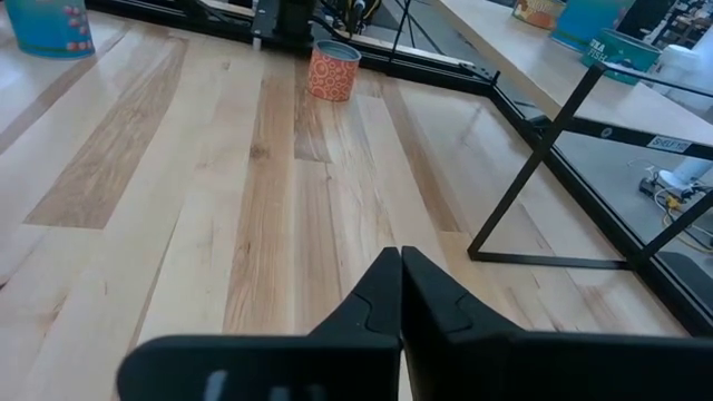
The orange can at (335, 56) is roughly 6 centimeters across.
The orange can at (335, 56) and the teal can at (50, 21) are 30 centimeters apart.
